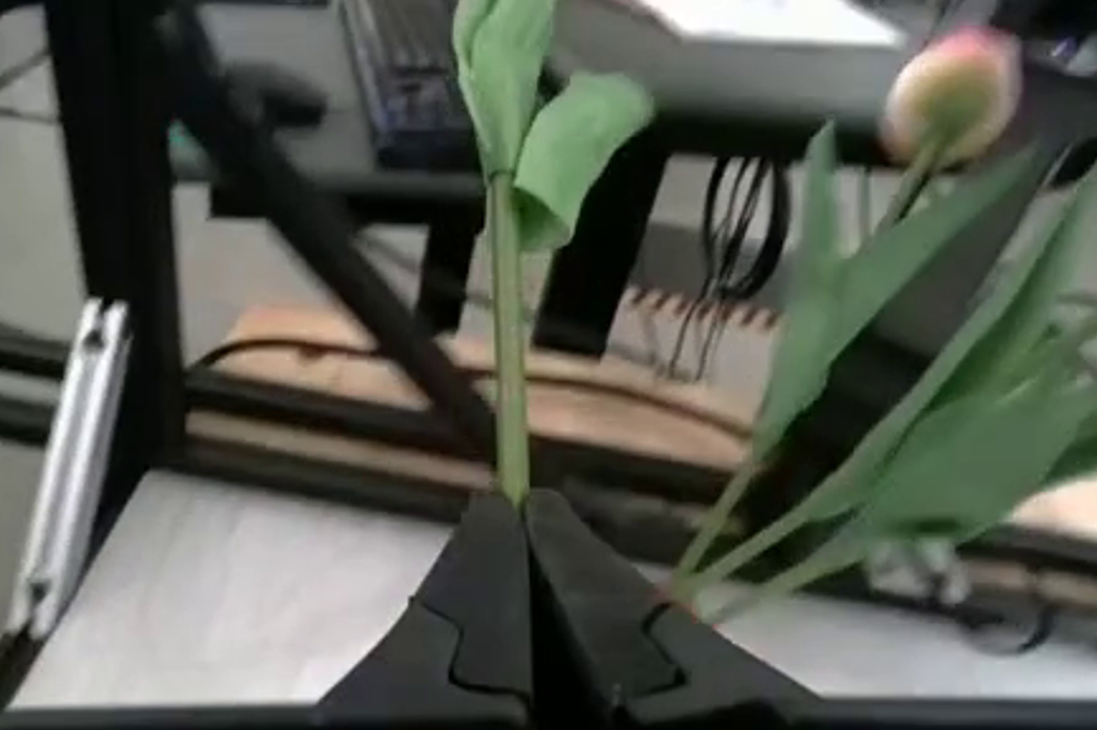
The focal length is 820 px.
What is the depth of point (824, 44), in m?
0.798
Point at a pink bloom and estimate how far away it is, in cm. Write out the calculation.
Pixel: (953, 95)
Edges: (951, 34), (951, 160)
Size in pixels = 160 - 34 = 126 px
True size ~ 4.0 cm
Distance from the camera = focal length * true size / size in pixels = 820 * 4.0 / 126 = 26.0 cm
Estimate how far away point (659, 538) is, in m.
0.441
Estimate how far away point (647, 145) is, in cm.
63.6
